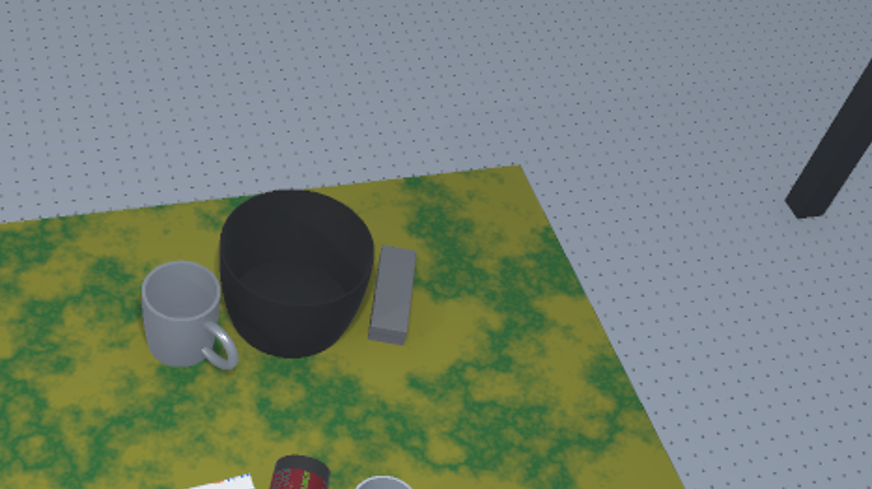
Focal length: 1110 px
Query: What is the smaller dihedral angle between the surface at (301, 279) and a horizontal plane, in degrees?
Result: 0
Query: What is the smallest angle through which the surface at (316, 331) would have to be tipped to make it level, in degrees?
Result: 84
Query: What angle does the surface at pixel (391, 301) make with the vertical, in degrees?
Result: 90
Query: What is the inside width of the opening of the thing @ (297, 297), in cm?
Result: 15.1
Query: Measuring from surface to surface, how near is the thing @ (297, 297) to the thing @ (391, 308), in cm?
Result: 1.7
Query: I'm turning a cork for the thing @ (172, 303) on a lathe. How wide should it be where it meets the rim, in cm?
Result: 6.8
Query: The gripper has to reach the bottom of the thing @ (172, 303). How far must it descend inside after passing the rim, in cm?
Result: 7.8
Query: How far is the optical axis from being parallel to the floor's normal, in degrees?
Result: 43
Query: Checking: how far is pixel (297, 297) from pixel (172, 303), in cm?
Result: 13.4
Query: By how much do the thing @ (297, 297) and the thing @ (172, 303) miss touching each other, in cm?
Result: 0.6
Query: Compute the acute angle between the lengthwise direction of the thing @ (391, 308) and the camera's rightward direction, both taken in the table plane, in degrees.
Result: 86
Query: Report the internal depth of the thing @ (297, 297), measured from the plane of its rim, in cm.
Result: 9.8
